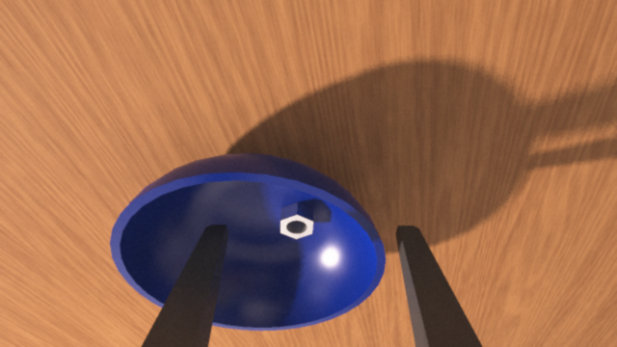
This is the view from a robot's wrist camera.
Prompt: What's the depth of the spot at (x=207, y=53) in this frame? A rough figure will do.
Response: Around 101mm

Prompt: what depth is the nut at (x=296, y=226) at
A rough figure will do.
Response: Around 142mm

Prompt: Quick check: how far is the nut at (x=296, y=226) from the bowl at (x=256, y=251)? A rough figure will do.
Response: Around 28mm

Prompt: the depth at the bowl at (x=256, y=251)? A rough figure will do.
Response: Around 158mm

Prompt: Depth reading at the spot at (x=506, y=85)? A rough figure will do.
Response: Around 108mm

